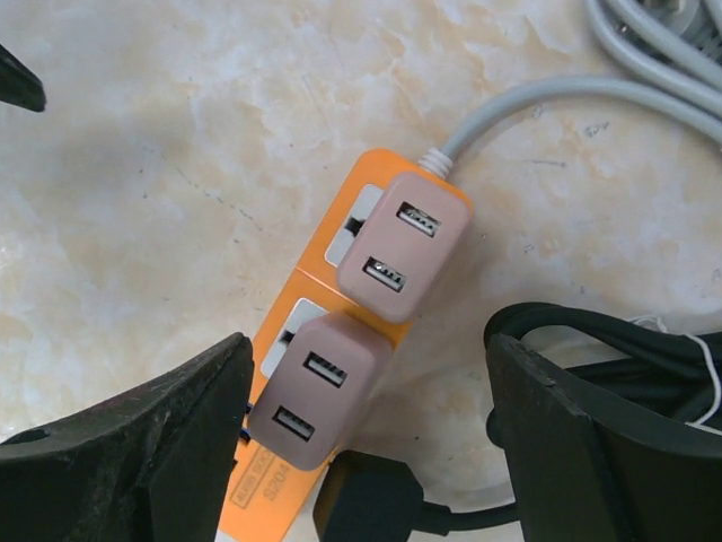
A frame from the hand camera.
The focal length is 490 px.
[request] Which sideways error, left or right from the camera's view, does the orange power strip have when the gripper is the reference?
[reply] Left.
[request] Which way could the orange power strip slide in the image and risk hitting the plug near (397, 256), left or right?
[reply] Right.
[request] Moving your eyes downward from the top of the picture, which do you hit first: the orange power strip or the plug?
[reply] The plug.
